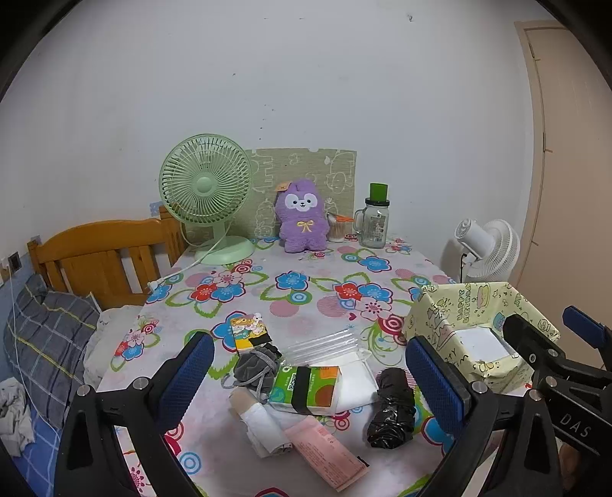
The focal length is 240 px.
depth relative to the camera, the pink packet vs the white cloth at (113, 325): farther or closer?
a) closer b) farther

a

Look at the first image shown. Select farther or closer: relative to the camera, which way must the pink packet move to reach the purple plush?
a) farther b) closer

a

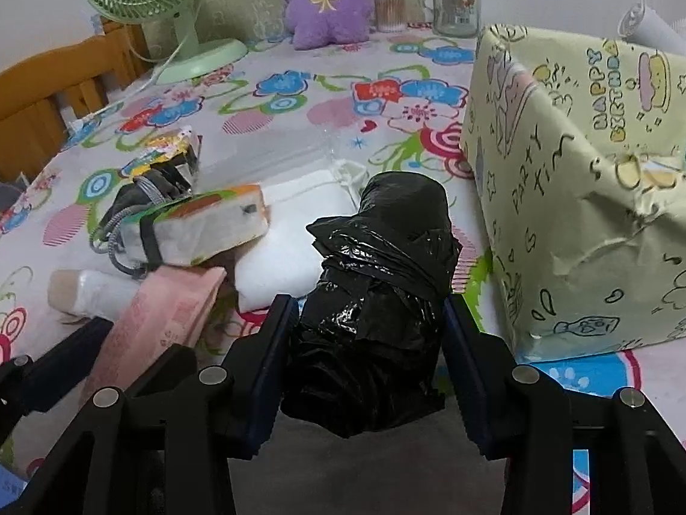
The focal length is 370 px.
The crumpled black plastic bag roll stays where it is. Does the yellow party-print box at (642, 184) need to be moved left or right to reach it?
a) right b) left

b

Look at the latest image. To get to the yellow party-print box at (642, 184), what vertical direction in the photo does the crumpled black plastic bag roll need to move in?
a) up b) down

a

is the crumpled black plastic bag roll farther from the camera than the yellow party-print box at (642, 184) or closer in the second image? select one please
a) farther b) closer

a

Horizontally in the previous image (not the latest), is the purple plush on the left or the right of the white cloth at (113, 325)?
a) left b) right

b

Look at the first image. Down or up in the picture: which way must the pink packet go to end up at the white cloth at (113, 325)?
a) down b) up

b

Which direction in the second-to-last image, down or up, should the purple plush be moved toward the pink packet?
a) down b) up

a

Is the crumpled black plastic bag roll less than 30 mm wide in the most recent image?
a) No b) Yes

a

